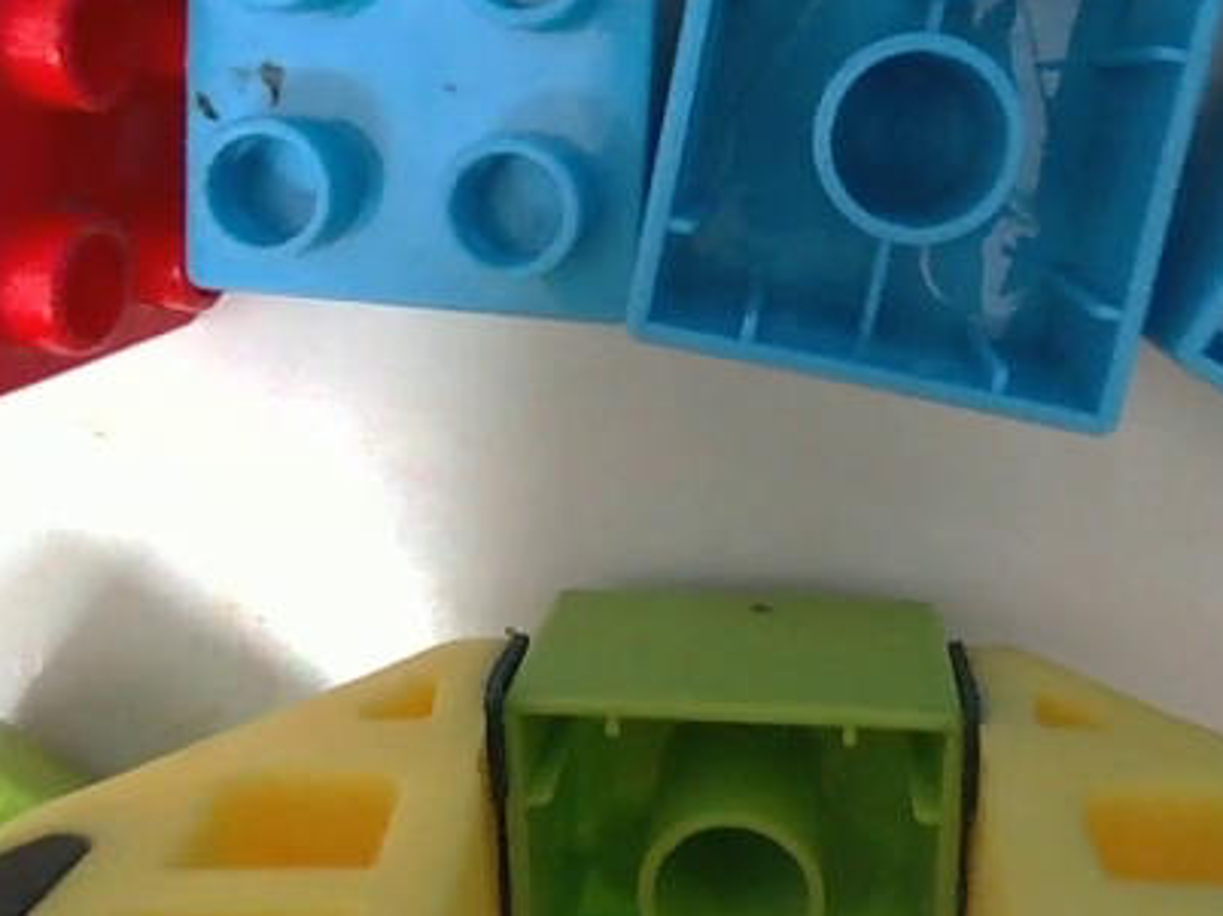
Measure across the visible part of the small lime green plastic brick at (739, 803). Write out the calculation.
Physical size ≈ 3.0 cm
Edge pixels: (509, 803), (959, 803)
Size in the image = 959 - 509 = 450 px
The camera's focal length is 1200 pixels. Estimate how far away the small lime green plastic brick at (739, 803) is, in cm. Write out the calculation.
Depth = focal length * physical size / size in the image = 1200 * 3.0 / 450 = 8.0 cm
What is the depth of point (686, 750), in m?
0.089
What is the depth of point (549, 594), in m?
0.104
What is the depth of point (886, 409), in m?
0.099
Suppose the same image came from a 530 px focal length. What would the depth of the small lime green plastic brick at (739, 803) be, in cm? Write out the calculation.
Depth = focal length * physical size / size in the image = 530 * 3.0 / 450 = 3.5 cm
